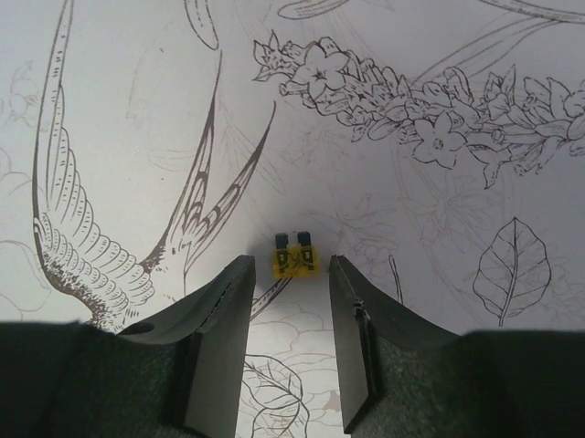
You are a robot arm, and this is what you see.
| the surface at (517, 172) distance from the surface at (272, 181) | 96 mm |
| the surface at (450, 143) depth from viewpoint | 137 mm |
| the surface at (122, 109) observed depth | 134 mm |
| the surface at (228, 323)/the surface at (517, 172) closer to camera | The surface at (228, 323) |
